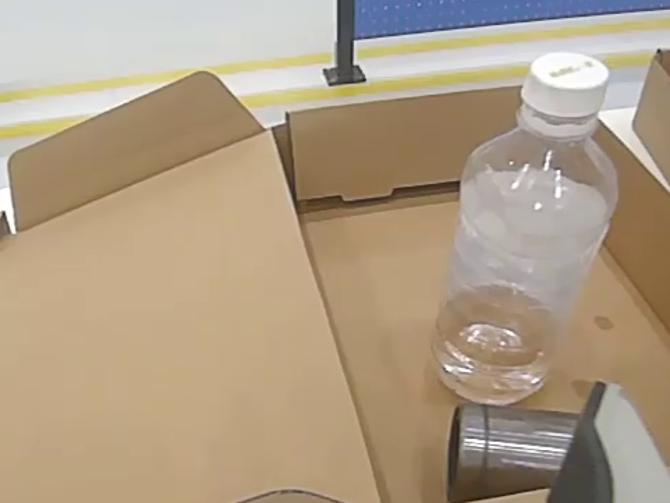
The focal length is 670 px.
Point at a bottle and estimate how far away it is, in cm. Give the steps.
Location: (538, 191)
Endpoints: (459, 208), (598, 247)
Size in pixels = √((598 − 459)² + (247 − 208)²) = 144 px
Real size ≈ 6.1 cm
Depth = focal length × real size ÷ size in pixels = 670 × 6.1 ÷ 144 = 28.4 cm
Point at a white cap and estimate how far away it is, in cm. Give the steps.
Location: (563, 84)
Endpoints: (526, 78), (605, 94)
Size in pixels = √((605 − 526)² + (94 − 78)²) = 81 px
Real size ≈ 3.0 cm
Depth = focal length × real size ÷ size in pixels = 670 × 3.0 ÷ 81 = 24.8 cm
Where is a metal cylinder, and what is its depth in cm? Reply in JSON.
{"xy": [502, 452], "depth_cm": 29.6}
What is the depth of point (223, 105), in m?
0.450
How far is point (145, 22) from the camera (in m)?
2.175
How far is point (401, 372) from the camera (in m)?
0.392
